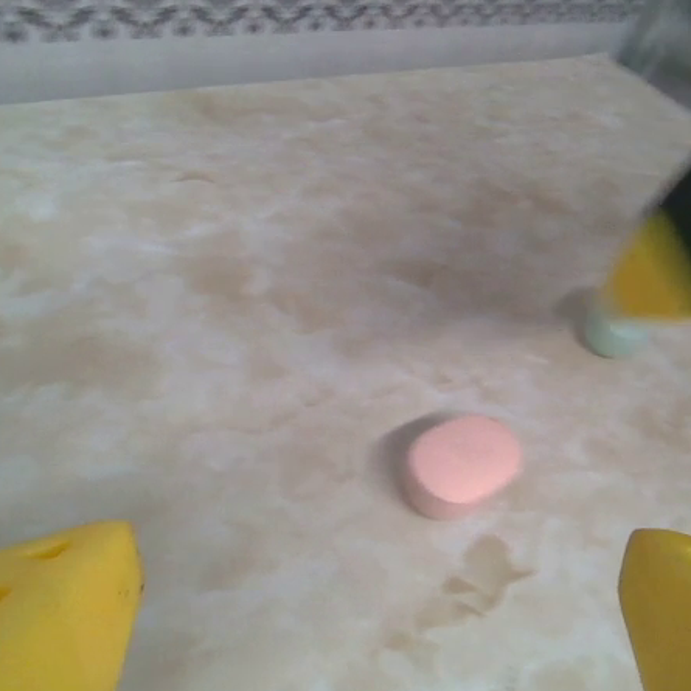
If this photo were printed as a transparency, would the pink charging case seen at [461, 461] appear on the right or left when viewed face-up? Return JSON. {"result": "right"}
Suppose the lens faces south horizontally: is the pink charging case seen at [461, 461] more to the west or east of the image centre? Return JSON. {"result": "west"}
